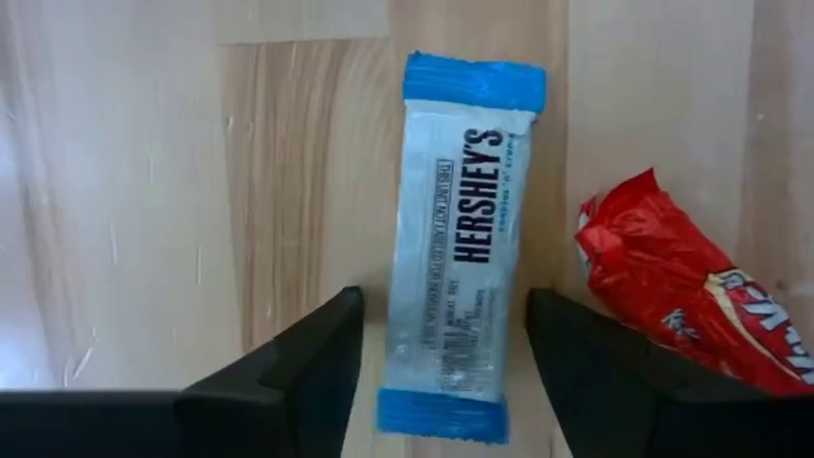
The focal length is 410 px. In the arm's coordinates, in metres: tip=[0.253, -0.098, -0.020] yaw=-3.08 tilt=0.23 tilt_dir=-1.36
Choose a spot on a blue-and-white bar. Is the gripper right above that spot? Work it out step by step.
Blue-and-white bar: at (461, 242)
Spot straight below the gripper: (448, 304)
Offset right in the picture ≈ 0.002 m
Offset up in the picture ≈ 0.019 m
Picture right, in the arm's axes = (cos(yaw), sin(yaw)) = (cos(-3.08), sin(-3.08)) = (-0.998, -0.062)
Picture up, in the arm's axes = (-sin(yaw), cos(yaw)) = (0.062, -0.998)
Move = offset right × picture right + offset up × picture up = 0.002 × (-0.998, -0.062) + 0.019 × (0.062, -0.998) = (-0.001, -0.019) m
Goal = tip + move = (0.253, -0.098) + (-0.001, -0.019) = (0.252, -0.117) m
Distance to move = √((-0.001)² + (-0.019)²) = 0.019 m
Lined up (within 0.02 m)? 0.019 < 0.02, so yes
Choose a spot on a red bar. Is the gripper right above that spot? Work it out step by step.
Red bar: at (679, 299)
Spot straight below the gripper: (448, 304)
Offset right in the picture ≈ 0.049 m
Offset up in the picture ≈ 0.007 m
Picture right, in the arm's axes = (cos(yaw), sin(yaw)) = (cos(-3.08), sin(-3.08)) = (-0.998, -0.062)
Picture up, in the arm's axes = (-sin(yaw), cos(yaw)) = (0.062, -0.998)
Move = offset right × picture right + offset up × picture up = 0.049 × (-0.998, -0.062) + 0.007 × (0.062, -0.998) = (-0.048, -0.010) m
Goal = tip + move = (0.253, -0.098) + (-0.048, -0.010) = (0.205, -0.108) m
Distance to move = √((-0.048)² + (-0.010)²) = 0.049 m
Lined up (within 0.02 m)? 0.049 ≥ 0.02, so no
